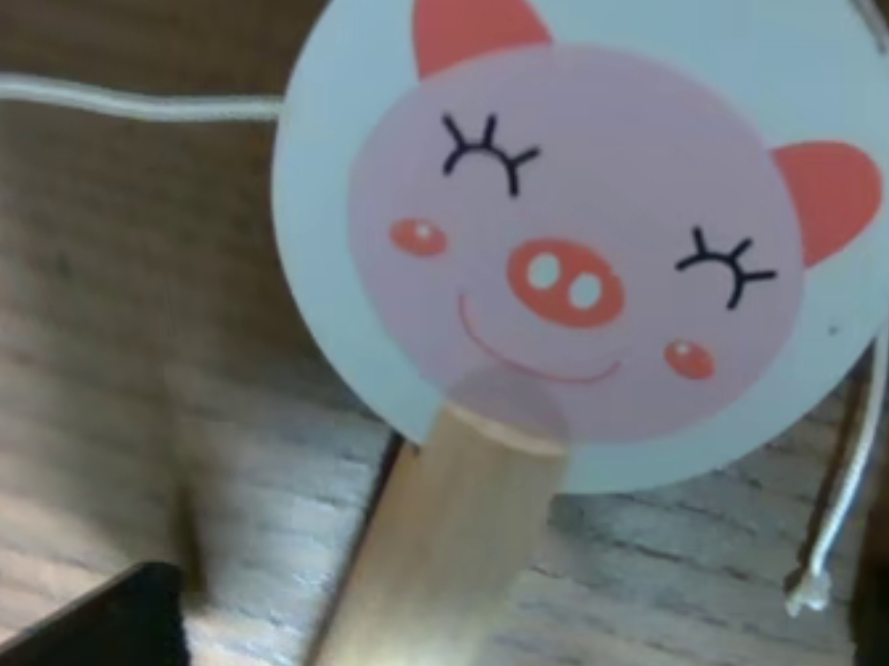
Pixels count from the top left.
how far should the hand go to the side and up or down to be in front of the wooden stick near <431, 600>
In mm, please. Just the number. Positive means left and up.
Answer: (6, 13)
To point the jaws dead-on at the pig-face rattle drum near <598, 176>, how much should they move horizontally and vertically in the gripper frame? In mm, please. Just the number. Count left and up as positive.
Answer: (-8, 52)
